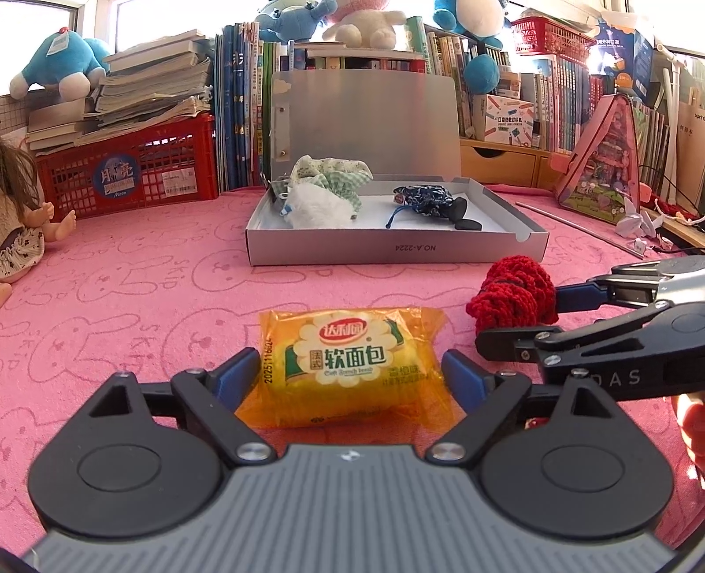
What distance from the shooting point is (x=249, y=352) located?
126 mm

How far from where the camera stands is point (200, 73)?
397 mm

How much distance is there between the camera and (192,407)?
7.2cm

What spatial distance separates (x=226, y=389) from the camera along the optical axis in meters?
0.101

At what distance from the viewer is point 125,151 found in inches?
16.82

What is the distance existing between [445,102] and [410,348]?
0.514 meters

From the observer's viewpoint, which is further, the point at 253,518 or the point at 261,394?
the point at 261,394

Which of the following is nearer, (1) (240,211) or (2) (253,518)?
(2) (253,518)

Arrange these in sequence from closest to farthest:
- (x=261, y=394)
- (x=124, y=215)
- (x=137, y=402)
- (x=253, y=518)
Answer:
1. (x=253, y=518)
2. (x=137, y=402)
3. (x=261, y=394)
4. (x=124, y=215)

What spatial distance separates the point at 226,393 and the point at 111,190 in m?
0.553

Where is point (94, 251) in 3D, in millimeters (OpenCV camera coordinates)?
(-329, -33, 326)

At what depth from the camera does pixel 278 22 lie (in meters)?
0.442

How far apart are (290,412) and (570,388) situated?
4.10 inches

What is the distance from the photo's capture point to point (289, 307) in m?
0.238

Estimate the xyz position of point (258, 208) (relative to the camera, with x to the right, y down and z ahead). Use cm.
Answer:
(-9.8, -7.2, 33.4)

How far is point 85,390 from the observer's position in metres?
0.149

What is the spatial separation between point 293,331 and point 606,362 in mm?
126

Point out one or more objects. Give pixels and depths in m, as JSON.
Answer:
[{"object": "red crate", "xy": [132, 176], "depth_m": 0.453}, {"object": "open grey box", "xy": [397, 254], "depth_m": 0.292}, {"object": "yellow bread packet", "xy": [348, 362], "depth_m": 0.128}]
